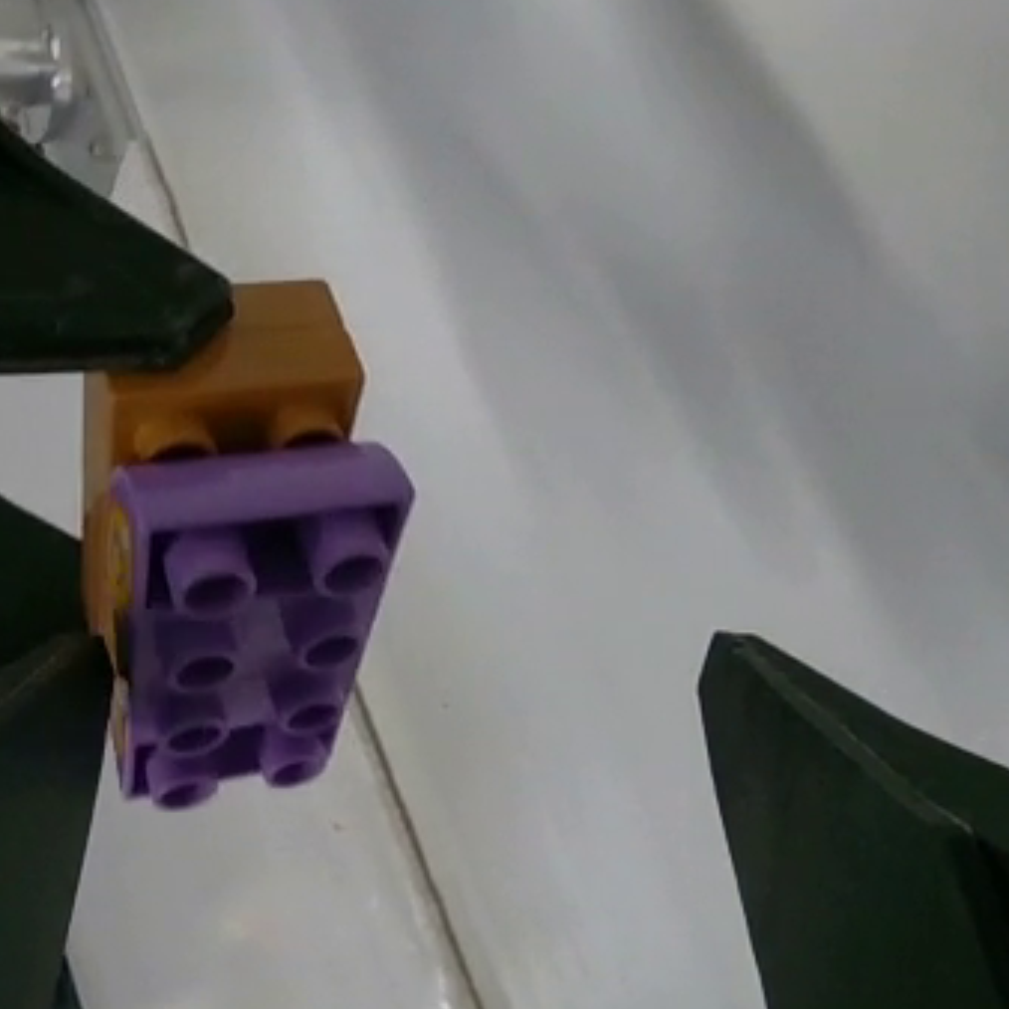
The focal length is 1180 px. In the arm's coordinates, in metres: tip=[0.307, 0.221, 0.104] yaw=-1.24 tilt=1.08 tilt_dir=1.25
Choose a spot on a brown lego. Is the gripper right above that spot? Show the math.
Brown lego: at (279, 380)
Spot straight below the gripper: (941, 502)
Gap right in the picture ≈ -0.010 m
Gap up in the picture ≈ 0.036 m
Picture right, in the arm's axes = (cos(yaw), sin(yaw)) = (cos(-1.24), sin(-1.24)) = (0.325, -0.946)
Picture up, in the arm's axes = (-sin(yaw), cos(yaw)) = (0.946, 0.325)
Move = gap right · picture right + gap up · picture up = -0.010 · (0.325, -0.946) + 0.036 · (0.946, 0.325) = (0.031, 0.021) m
New position = tip + move = (0.307, 0.221) + (0.031, 0.021) = (0.338, 0.242) m
Length of the move = √(0.031² + 0.021²) = 0.037 m
Lined up (within 0.02 m)? 0.037 ≥ 0.02, so no
